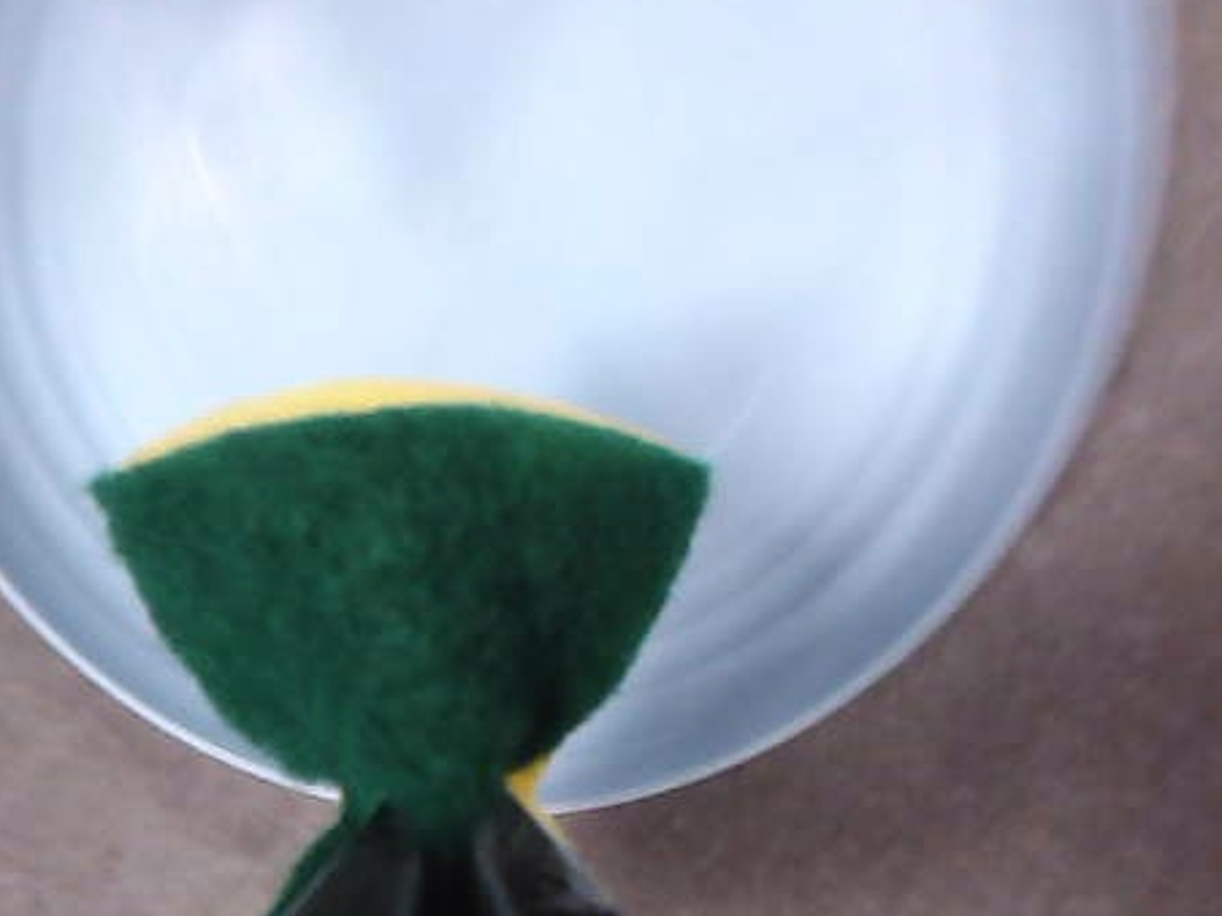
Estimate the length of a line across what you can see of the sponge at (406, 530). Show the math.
Physical span ≈ 4.8 cm
Edge pixels: (226, 717), (526, 408)
Span in pixels = sqrt((526 - 226)^2 + (717 - 408)^2) = 431 px
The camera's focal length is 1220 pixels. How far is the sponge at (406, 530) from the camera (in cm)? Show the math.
Depth = focal length * physical span / span in pixels = 1220 * 4.8 / 431 = 13.6 cm
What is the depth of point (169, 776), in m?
0.24
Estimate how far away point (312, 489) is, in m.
0.13
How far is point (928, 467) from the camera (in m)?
0.24
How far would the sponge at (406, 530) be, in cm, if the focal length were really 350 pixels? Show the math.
Depth = focal length * physical span / span in pixels = 350 * 4.8 / 431 = 3.9 cm
